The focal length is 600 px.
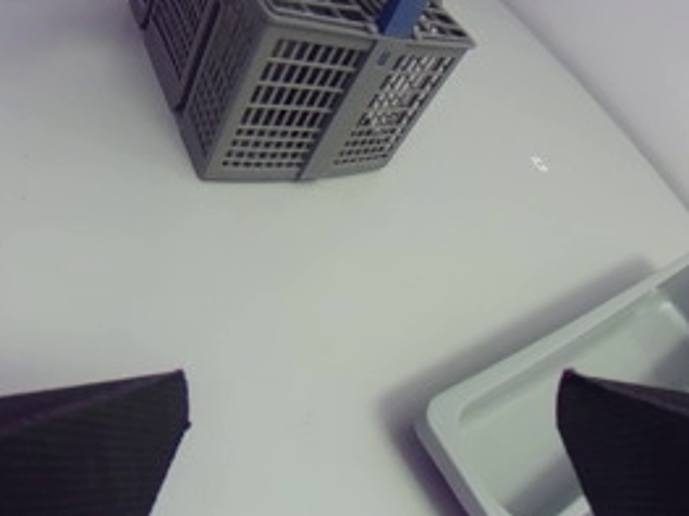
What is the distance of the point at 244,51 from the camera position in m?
0.283

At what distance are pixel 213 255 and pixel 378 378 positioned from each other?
0.357 ft

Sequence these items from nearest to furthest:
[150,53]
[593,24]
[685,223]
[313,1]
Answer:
1. [313,1]
2. [150,53]
3. [685,223]
4. [593,24]

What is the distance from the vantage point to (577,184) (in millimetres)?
556

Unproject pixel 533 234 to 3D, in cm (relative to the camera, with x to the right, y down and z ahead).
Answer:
(15.1, -1.8, 46.2)

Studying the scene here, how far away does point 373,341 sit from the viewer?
0.324m

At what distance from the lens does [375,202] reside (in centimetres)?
39.9

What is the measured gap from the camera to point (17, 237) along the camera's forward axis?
26.5cm

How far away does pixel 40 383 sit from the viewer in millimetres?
228

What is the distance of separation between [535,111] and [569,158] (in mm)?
72

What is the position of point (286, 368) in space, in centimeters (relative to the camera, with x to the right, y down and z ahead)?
(-2.9, 5.4, 29.0)

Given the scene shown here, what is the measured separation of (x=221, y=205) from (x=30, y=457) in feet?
0.939

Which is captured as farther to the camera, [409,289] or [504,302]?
[504,302]

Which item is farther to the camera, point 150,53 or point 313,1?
point 150,53

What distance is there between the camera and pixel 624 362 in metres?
0.408

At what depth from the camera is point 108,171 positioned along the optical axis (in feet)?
1.037

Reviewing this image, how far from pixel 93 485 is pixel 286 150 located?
28.8 centimetres

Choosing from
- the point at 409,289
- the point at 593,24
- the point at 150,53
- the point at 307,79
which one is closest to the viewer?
the point at 307,79

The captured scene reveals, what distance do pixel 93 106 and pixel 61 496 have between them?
12.87 inches

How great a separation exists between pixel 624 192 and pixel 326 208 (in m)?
0.390

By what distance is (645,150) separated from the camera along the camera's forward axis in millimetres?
715

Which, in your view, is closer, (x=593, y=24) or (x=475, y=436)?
(x=475, y=436)

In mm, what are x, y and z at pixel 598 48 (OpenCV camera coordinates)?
(353, -293, 743)
